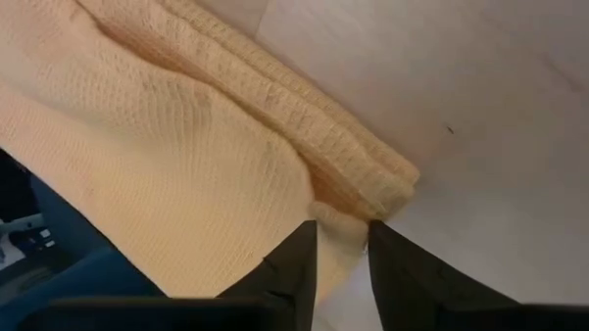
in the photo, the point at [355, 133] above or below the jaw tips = Above
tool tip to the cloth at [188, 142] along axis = 0.038 metres
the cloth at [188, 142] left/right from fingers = 0.065 metres to the left
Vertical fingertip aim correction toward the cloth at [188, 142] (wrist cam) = Up
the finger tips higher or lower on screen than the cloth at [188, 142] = Lower
